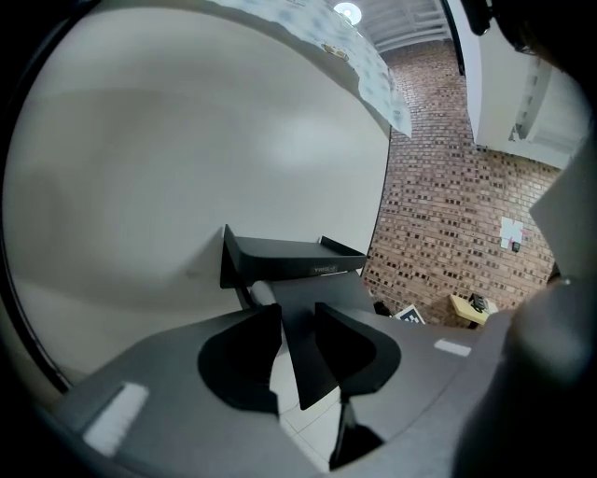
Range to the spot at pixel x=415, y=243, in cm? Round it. Around 154 centimeters.
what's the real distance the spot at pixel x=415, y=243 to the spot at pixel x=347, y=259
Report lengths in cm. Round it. ~203 centimeters
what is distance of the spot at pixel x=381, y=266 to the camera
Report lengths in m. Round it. Estimated at 1.84 meters.
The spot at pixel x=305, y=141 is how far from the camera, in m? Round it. Estimated at 0.21 meters.
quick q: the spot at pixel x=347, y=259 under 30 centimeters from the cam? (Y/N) Y
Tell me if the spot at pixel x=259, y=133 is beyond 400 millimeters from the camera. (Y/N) N
